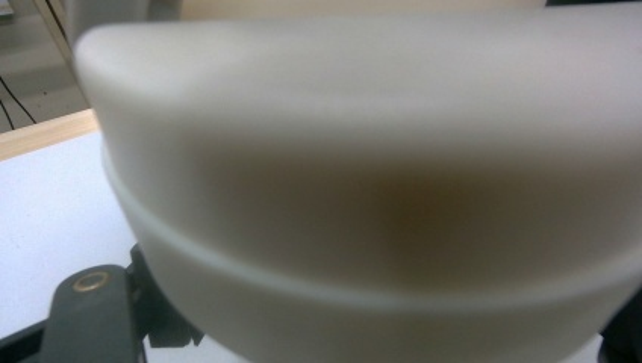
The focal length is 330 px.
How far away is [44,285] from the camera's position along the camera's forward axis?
0.472ft

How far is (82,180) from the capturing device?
201mm

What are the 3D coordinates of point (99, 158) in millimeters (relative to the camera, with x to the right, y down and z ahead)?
(-149, -16, 219)

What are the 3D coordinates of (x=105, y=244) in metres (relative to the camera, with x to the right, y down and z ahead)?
(-0.107, 0.031, 0.162)

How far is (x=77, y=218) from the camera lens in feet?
0.574

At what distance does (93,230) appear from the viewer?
0.553 ft

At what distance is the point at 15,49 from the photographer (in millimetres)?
968

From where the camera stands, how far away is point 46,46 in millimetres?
1014

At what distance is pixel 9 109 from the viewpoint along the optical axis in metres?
1.004

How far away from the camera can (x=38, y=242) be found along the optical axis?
6.39 inches

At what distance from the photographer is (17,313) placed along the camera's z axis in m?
0.133

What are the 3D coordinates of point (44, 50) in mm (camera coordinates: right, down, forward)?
(-860, -408, 1014)
